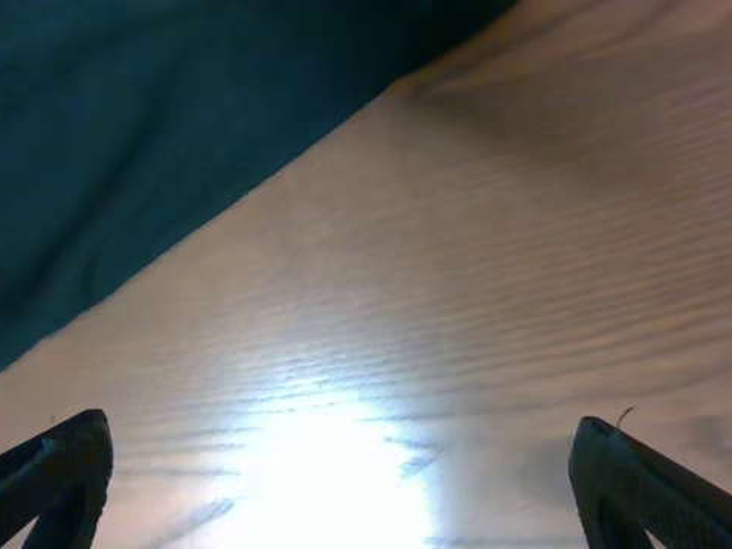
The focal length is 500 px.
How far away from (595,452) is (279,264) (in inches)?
7.63

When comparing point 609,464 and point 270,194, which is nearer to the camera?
point 609,464

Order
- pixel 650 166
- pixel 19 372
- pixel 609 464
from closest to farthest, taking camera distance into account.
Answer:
pixel 609 464, pixel 650 166, pixel 19 372

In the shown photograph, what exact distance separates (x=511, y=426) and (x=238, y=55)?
23.6 centimetres

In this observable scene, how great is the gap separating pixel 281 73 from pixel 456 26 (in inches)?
3.54

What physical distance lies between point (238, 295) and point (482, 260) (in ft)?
0.421

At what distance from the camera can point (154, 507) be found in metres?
0.275

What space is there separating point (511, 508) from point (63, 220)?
0.287 meters

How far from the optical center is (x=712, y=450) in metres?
0.247

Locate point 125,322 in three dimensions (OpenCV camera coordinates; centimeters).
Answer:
(-13.4, 2.7, 26.9)

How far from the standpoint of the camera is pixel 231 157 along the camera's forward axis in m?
0.257

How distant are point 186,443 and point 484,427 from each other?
0.530 feet

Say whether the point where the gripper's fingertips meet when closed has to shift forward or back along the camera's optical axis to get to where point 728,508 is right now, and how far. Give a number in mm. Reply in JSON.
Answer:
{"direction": "back", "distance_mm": 30}

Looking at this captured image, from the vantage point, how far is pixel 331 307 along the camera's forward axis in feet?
0.849

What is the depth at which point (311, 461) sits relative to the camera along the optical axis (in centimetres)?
26.5

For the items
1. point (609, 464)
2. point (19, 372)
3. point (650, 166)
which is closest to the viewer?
point (609, 464)

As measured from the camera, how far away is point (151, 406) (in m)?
0.271

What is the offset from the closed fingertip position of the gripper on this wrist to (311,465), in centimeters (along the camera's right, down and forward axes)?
(-2.4, 6.9, 17.0)

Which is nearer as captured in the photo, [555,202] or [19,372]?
[555,202]

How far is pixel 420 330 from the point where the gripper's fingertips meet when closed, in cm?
16.4

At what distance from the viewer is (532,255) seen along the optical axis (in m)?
0.249

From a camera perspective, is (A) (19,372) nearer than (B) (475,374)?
No

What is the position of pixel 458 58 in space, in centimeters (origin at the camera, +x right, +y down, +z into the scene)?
(4.5, -10.6, 24.5)

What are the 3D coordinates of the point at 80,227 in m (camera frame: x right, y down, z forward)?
(-0.159, -0.026, 0.266)

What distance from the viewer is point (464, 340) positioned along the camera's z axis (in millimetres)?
254

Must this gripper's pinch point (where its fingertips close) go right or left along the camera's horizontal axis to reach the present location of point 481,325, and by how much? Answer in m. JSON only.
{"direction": "right", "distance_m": 0.063}

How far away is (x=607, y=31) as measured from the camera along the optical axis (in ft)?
0.783
